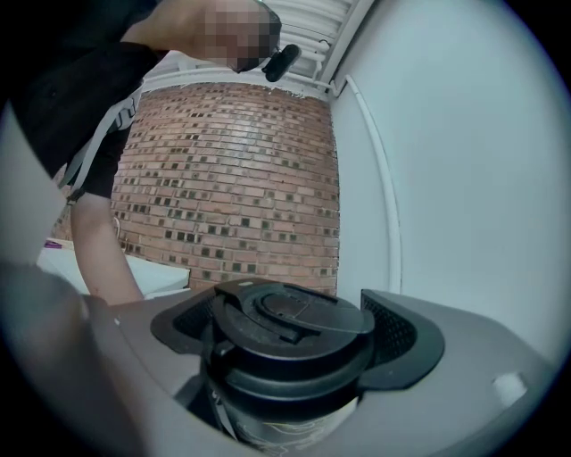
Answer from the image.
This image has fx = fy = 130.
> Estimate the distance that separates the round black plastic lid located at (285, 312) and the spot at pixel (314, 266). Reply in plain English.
They're about 71.5 cm apart.
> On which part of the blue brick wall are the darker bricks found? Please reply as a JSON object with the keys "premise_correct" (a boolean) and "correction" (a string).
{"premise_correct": false, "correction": "The brick wall is not blue; it is reddish-brown, with darker bricks scattered across it."}
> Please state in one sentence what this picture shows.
The picture shows a wide-angle view of a gripper with black fingertips positioned around a container with a round black lid, while a person in dark clothing leans in from the left.
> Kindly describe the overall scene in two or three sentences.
A fisheye camera looks out over a gripper with black fingertips on either side of a container topped with a round black lid. A person in dark clothing, whose face is pixelated, leans in at the upper left. Behind them are a brick wall, a plain pale wall on the right with a white pipe running along it, and a white ceiling.
